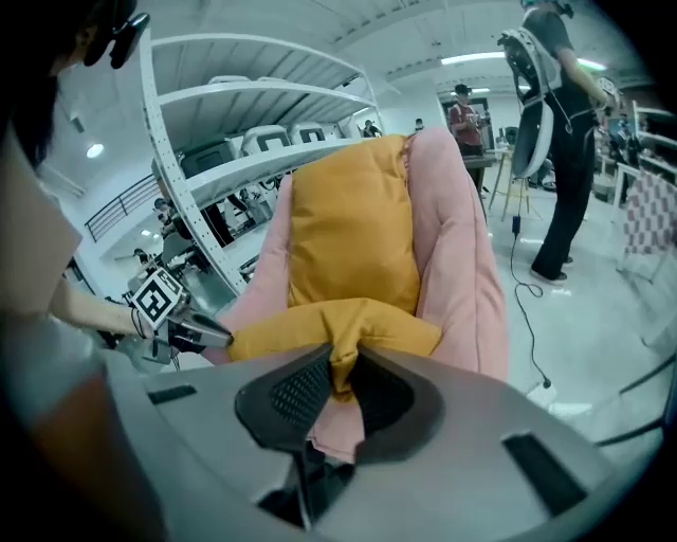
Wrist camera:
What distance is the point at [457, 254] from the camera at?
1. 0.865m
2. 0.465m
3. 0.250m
3
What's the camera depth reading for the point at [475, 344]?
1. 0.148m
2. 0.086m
1
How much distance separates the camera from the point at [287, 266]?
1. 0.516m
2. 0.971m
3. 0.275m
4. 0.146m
1
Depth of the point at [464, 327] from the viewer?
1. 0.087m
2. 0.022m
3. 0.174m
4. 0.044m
3
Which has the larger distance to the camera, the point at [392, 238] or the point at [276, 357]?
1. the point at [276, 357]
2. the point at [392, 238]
2
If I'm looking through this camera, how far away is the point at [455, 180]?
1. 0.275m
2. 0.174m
1
